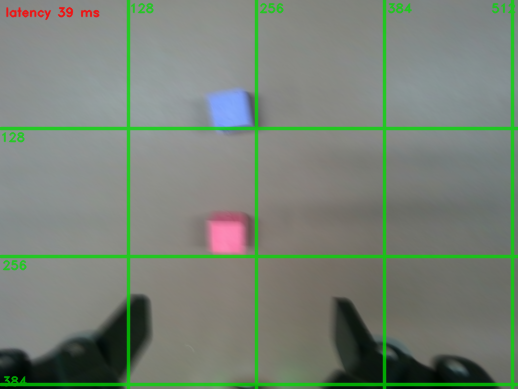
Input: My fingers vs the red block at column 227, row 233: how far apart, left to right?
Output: 0.051 m to the left
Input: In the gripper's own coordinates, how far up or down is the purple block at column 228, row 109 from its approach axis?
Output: 0.174 m up
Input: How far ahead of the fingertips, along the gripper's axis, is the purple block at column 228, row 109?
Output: 0.358 m
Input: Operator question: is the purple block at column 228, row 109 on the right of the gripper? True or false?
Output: false
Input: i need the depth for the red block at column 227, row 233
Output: 0.554 m
